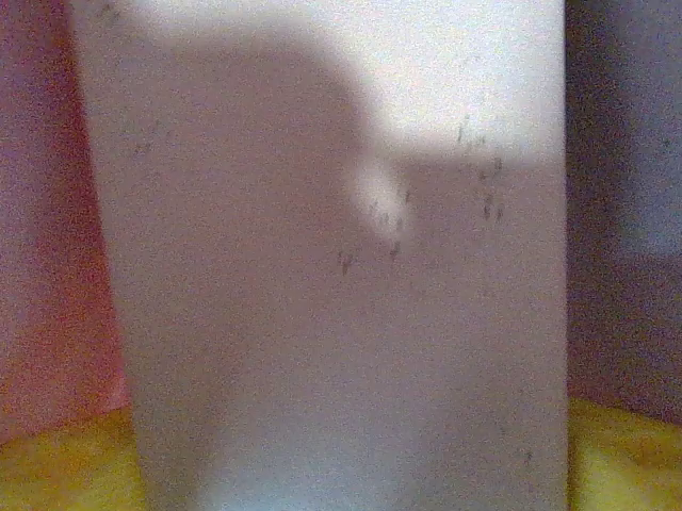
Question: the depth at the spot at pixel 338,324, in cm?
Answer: About 6.0 centimeters from the camera.

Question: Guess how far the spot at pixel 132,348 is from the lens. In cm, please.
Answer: Around 6.2 centimeters.

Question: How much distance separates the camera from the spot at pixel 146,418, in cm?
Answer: 6.3 centimeters.

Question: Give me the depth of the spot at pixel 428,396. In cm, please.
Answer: The spot at pixel 428,396 sits about 6.1 centimeters away.

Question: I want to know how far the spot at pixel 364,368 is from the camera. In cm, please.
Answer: The camera is 6.1 centimeters from the spot at pixel 364,368.

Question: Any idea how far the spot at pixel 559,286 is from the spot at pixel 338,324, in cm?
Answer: That's roughly 3.1 centimeters.

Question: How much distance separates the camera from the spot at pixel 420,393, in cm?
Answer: Depth: 6.1 centimeters.

